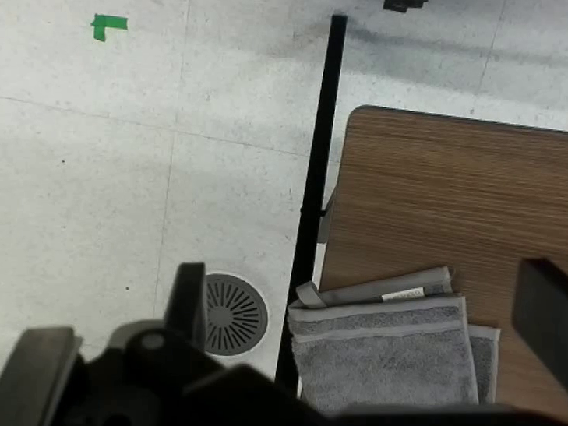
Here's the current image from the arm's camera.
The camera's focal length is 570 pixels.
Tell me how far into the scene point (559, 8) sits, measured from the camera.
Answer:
1145 millimeters
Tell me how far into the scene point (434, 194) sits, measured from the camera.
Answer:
543 millimeters
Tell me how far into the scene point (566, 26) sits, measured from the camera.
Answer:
1155 millimeters
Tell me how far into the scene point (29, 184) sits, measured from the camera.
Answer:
1377 millimeters
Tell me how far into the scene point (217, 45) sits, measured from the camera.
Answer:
1229 millimeters
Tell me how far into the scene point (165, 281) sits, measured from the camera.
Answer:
1440 millimeters
